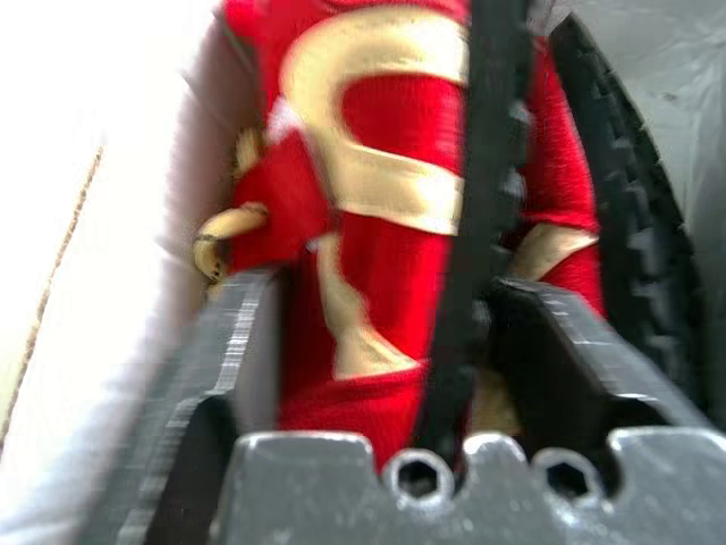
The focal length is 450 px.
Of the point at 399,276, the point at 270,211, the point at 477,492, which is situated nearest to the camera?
the point at 477,492

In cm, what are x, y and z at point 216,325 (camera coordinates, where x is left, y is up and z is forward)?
(2.2, -0.9, 7.1)

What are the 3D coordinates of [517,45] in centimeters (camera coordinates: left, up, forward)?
(-2.8, 4.0, 7.9)

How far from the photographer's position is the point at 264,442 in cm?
5.6

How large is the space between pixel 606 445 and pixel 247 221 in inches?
3.31

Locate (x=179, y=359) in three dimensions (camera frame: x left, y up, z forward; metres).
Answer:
(0.026, -0.013, 0.065)

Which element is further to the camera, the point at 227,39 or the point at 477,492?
the point at 227,39

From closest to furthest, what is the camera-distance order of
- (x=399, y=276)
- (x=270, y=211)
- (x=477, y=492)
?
(x=477, y=492), (x=399, y=276), (x=270, y=211)

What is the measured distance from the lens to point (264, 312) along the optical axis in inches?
3.19

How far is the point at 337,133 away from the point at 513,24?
0.037 metres

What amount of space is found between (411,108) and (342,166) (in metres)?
0.017

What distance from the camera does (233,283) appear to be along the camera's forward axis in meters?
0.088

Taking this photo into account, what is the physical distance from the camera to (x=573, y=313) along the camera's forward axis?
0.247ft

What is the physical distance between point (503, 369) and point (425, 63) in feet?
0.203

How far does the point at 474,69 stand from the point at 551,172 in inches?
1.54

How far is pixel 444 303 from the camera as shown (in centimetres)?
7.6

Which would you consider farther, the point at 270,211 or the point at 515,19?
the point at 270,211

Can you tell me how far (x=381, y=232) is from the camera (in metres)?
0.081

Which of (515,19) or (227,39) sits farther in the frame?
(227,39)

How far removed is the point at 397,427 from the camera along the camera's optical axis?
0.244 feet

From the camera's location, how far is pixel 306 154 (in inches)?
3.75

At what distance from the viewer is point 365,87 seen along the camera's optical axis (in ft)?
0.274

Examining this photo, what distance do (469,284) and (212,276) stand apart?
63mm
